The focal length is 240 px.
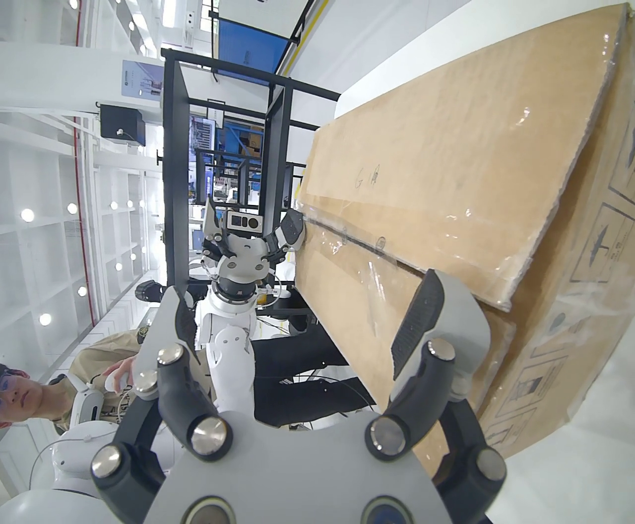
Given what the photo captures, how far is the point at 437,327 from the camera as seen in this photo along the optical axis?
3.10 inches

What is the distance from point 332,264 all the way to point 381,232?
97 mm

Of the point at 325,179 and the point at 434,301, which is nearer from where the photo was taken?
the point at 434,301

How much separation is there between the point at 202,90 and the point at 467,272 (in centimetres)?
400.4

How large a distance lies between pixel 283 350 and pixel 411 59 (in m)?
0.820

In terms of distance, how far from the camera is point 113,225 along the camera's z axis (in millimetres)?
4193

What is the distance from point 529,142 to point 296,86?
32.53 inches

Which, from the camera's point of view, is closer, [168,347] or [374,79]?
[168,347]

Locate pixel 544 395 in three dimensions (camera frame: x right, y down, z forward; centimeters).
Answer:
(13.7, 7.8, 13.1)

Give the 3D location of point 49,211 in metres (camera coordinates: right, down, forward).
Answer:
(-3.588, -0.701, 3.053)

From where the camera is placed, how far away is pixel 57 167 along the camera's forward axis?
3.136 metres

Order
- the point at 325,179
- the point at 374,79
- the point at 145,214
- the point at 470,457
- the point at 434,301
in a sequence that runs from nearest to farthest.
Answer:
1. the point at 470,457
2. the point at 434,301
3. the point at 325,179
4. the point at 374,79
5. the point at 145,214

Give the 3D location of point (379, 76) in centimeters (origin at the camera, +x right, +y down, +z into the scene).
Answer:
(13.7, -37.8, 46.7)

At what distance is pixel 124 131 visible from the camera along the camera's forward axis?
2786mm

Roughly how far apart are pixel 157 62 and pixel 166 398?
4060 mm

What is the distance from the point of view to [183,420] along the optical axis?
0.062 meters

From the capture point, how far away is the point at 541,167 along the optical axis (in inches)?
3.37

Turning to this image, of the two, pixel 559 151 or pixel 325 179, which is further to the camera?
pixel 325 179

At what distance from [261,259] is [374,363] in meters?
0.207

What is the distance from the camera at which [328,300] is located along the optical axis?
0.893ft

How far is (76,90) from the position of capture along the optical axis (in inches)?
97.64

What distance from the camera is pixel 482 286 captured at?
0.103 m

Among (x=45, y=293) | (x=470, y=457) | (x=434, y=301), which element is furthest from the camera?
(x=45, y=293)
